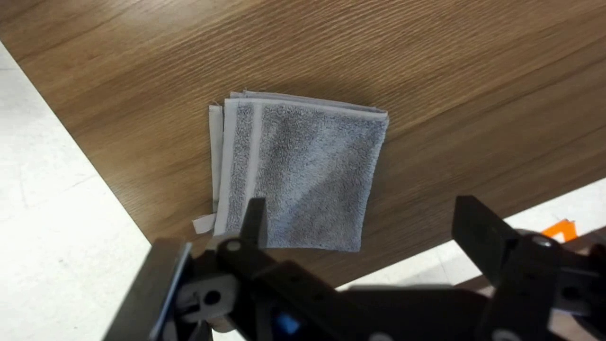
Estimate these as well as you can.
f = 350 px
Input: For my lab report, what is the width of the grey towel located at x=303, y=175?
Output: 169 millimeters
Input: What is the distance between the camera and the brown table located at x=450, y=71?
Output: 363 millimeters
